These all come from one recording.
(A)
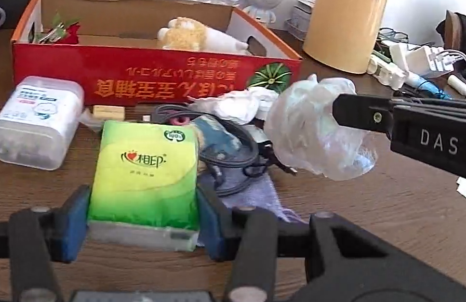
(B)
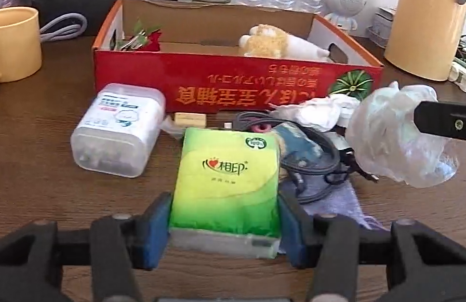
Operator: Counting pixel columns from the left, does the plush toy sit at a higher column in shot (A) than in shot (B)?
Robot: No
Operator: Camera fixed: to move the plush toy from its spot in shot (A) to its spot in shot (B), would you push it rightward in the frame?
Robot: Yes
